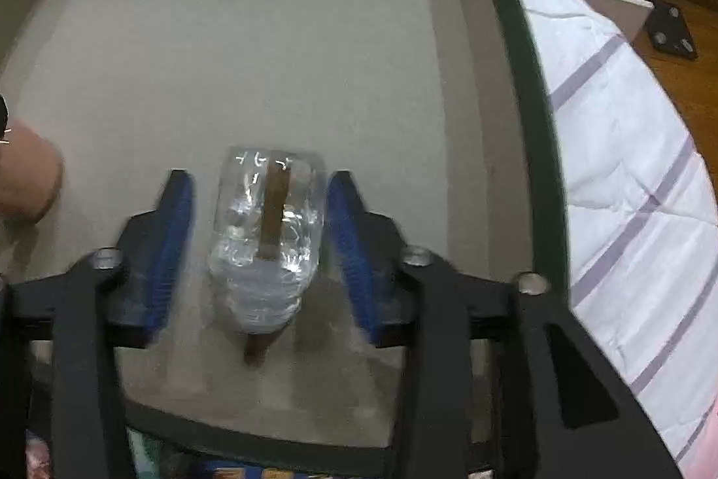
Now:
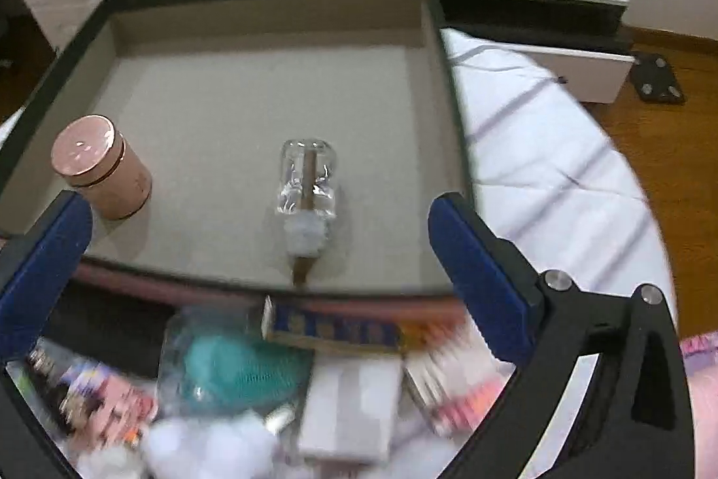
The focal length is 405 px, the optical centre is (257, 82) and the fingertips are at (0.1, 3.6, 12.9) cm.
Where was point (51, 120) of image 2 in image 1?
out of view
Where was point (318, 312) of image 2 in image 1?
[265, 461]
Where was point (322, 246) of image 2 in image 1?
[290, 316]
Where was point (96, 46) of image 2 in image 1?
out of view
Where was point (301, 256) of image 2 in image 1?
[256, 333]
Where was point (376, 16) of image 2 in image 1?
out of view
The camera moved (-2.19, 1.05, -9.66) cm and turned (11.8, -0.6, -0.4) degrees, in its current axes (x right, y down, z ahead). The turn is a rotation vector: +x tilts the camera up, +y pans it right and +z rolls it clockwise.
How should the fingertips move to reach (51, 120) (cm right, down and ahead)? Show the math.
In image 1: out of view, so can't triangulate
Depth by eye ≈ 28.1 cm
Right of the camera ≈ -15.9 cm
Down from the camera ≈ 2.9 cm
From the fingertips = (right, down, depth) − fingertips = (-15.9, 2.9, 28.1) − (0.1, 3.6, 12.9) = (-16.0, -0.7, 15.2) cm
Would closing now pinch that exact spot? no
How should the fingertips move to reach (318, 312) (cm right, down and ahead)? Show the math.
In image 1: (265, 461)
Lens distortion: too large to triangulate
Depth by eye ≈ 14.3 cm
Right of the camera ≈ 2.4 cm
Down from the camera ≈ 9.3 cm
From the fingertips = (right, down, depth) − fingertips = (2.4, 9.3, 14.3) − (0.1, 3.6, 12.9) = (2.3, 5.7, 1.4) cm
Would closing now pinch that exact spot? no
